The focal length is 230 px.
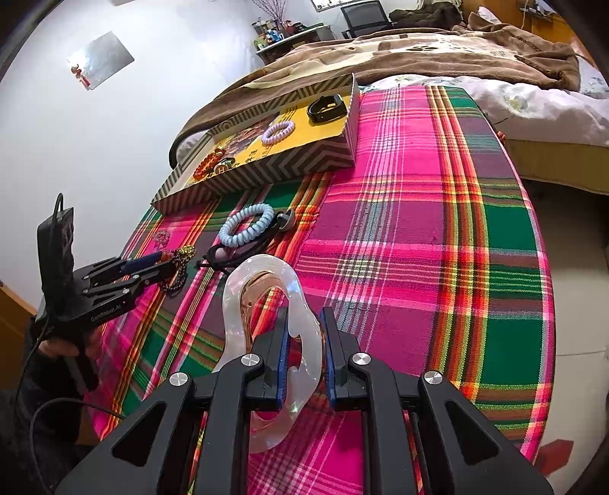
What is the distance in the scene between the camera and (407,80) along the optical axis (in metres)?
0.377

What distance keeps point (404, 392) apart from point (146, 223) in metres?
0.477

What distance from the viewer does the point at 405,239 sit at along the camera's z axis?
139 millimetres

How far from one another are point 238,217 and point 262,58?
2673 millimetres

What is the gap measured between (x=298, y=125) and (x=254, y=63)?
2.389 metres

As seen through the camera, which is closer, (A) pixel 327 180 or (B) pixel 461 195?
(B) pixel 461 195

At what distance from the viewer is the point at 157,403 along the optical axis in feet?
0.163

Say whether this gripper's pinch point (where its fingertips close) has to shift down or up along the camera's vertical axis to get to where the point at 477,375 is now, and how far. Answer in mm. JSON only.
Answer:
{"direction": "down", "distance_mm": 21}

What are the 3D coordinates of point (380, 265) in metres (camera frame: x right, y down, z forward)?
(0.047, 0.006, 0.137)

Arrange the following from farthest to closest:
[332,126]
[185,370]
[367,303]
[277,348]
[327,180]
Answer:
[332,126], [327,180], [185,370], [367,303], [277,348]

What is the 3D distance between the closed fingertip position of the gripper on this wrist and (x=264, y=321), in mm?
34

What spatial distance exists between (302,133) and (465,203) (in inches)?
8.78

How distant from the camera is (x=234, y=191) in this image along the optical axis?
0.262 metres

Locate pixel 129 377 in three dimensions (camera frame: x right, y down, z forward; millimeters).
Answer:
(-185, 131, 174)

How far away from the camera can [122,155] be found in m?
1.027

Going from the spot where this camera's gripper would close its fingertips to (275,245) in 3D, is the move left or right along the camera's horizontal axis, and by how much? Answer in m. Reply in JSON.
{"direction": "left", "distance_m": 0.023}

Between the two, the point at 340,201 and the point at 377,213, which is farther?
the point at 340,201

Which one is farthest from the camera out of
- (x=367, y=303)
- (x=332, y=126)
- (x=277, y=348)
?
(x=332, y=126)

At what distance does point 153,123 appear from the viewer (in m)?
1.154

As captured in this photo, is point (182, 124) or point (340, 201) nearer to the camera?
point (340, 201)

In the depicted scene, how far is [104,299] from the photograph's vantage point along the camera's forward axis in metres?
0.151

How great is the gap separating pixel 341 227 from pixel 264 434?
0.139m

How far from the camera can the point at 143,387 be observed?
0.160m

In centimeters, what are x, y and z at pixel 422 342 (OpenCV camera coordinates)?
(6.1, 4.4, 10.2)

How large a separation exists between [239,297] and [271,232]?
80 mm

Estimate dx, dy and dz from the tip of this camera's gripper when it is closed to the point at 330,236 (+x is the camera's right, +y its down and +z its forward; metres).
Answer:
(0.019, -0.050, 0.038)

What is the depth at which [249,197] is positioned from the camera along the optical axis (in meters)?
0.248
